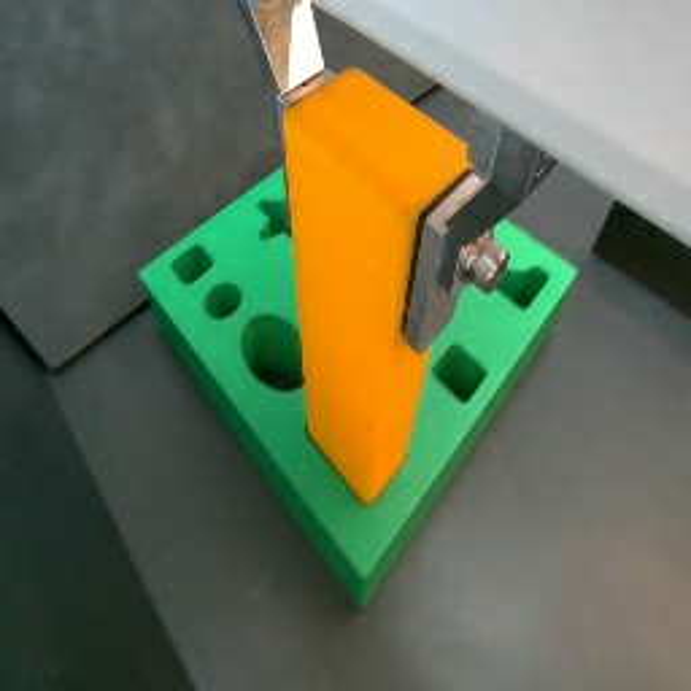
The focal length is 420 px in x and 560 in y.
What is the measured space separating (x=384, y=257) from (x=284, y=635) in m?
0.19

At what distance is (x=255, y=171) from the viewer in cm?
41.0

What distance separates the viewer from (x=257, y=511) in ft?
0.90

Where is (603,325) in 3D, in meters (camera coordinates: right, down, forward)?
(0.220, -0.014, 0.347)

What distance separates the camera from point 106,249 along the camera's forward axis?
341mm

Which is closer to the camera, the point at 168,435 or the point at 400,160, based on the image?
the point at 400,160

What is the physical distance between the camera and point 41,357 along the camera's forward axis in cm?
32.0

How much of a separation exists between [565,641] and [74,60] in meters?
0.45

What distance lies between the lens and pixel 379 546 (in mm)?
217

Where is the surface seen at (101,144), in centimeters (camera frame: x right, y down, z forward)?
(-19.0, -12.3, 33.7)

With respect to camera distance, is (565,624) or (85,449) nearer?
(565,624)

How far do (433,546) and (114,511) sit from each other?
207 millimetres

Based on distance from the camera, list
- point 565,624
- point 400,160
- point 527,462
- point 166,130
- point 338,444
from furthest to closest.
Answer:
1. point 166,130
2. point 527,462
3. point 565,624
4. point 338,444
5. point 400,160

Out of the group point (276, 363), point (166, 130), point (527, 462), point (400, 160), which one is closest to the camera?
point (400, 160)

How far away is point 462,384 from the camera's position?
0.957 feet

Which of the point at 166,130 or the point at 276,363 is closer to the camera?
the point at 276,363

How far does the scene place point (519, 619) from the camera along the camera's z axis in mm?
243

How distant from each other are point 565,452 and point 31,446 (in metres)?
0.34

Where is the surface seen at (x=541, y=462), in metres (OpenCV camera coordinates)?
(0.140, 0.059, 0.290)

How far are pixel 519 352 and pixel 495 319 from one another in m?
0.02

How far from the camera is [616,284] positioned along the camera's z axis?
1.213ft

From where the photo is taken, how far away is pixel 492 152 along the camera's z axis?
99mm

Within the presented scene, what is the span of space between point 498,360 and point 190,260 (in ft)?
0.77
